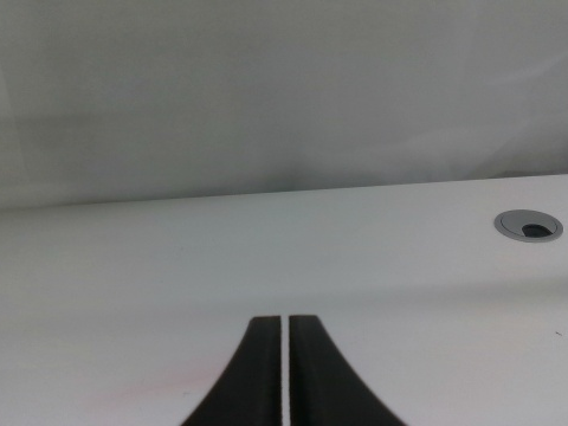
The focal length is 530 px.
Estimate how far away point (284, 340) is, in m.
0.28
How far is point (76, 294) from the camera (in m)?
0.45
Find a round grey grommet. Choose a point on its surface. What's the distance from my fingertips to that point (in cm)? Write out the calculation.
Where the fingertips would meet: pixel (297, 354), depth ~ 11.9 cm
Round grey grommet: pixel (525, 225), depth ~ 48.2 cm
Ahead = object depth - fingertip depth = 48.2 - 11.9 = 36.3 cm
Right of the fingertips ~ 22.4 cm
Down from the fingertips ~ -1.9 cm
Straight-line distance = sqrt(ahead**2 + right**2 + down**2) = sqrt(36.3**2 + 22.4**2 + (-1.9)**2) = 42.7 cm
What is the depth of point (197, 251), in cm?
48.9
